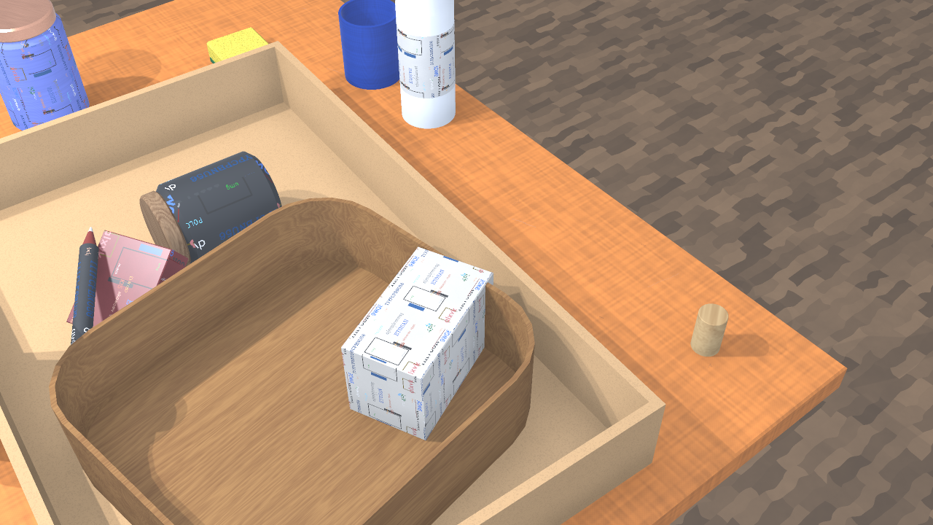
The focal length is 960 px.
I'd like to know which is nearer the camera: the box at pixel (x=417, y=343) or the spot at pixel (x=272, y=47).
The box at pixel (x=417, y=343).
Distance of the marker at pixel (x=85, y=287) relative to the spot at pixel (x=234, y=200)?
0.148 m.
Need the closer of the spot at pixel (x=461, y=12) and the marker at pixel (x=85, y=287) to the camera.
The marker at pixel (x=85, y=287).
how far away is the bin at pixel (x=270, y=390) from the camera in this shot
0.786 m.
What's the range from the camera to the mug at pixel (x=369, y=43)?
1.059 m.
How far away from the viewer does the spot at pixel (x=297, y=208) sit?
0.837 m.
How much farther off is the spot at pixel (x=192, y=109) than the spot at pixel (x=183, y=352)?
0.199 m.
